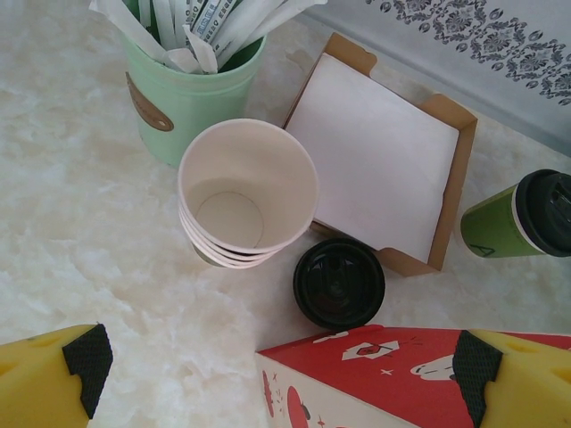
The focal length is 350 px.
Query: To carry something from the black lid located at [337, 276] over to the pale green cup, which direction in the camera image does the arm travel, left or right?
Result: Left
Query: Packing a shelf left to right in the order shown in the photo, does the black lid go in after or before the pale green cup?
Result: After
